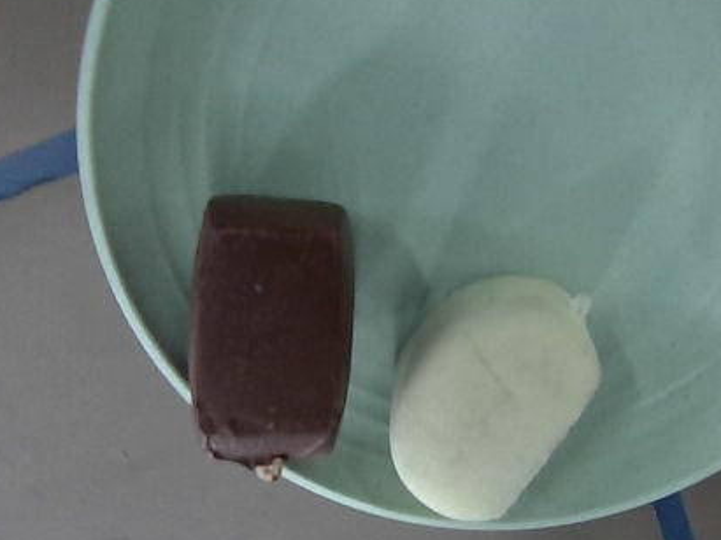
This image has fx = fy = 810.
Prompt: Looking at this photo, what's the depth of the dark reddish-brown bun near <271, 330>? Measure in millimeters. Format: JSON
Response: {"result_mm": 182}

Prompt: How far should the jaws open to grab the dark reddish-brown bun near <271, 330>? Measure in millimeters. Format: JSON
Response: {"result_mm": 35}

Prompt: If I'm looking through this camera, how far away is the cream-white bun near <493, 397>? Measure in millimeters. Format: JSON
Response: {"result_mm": 198}

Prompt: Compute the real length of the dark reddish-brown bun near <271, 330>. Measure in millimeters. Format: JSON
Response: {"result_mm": 64}

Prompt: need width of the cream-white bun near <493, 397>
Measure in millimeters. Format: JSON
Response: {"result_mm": 47}

